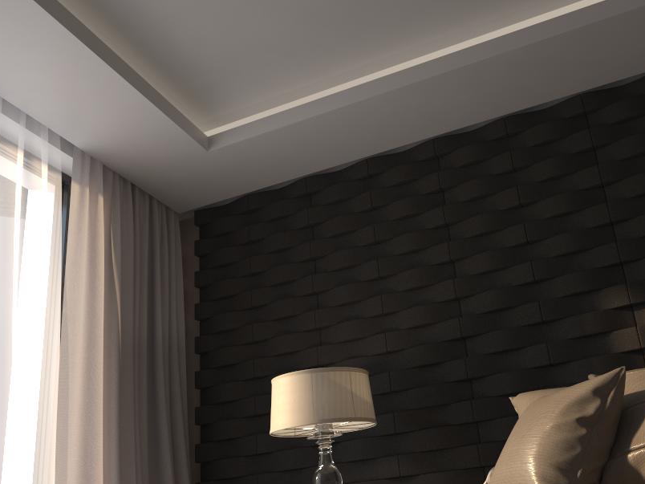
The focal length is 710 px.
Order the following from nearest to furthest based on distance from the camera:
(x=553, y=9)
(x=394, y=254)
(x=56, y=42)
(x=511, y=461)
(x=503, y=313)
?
(x=511, y=461) → (x=56, y=42) → (x=553, y=9) → (x=503, y=313) → (x=394, y=254)

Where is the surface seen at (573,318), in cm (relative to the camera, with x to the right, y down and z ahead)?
(115, 35, 316)

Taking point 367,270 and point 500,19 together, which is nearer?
point 500,19

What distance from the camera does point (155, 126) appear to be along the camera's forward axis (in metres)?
3.51

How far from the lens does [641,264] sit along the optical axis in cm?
309

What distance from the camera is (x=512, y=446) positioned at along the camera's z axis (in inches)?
85.5

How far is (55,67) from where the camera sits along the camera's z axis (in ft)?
9.93

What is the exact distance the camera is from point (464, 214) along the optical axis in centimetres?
358

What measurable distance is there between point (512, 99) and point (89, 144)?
2.13m

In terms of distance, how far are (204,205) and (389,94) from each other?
5.15ft

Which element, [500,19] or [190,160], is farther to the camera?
[190,160]

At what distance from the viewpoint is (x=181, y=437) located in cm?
393

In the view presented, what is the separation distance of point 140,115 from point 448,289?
1.70 metres

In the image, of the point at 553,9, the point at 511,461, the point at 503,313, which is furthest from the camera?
the point at 503,313

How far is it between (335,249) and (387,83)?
101 centimetres

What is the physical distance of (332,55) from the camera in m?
3.35

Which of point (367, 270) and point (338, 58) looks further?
point (367, 270)

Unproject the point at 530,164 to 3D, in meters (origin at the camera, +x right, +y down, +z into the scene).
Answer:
(1.05, -0.39, 3.48)

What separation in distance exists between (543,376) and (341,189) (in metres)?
1.51

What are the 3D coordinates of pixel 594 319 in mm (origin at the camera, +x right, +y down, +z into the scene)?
(1228, 349, 3101)

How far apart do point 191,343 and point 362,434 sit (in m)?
1.28

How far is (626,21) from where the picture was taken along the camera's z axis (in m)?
2.91

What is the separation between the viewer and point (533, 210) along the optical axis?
135 inches
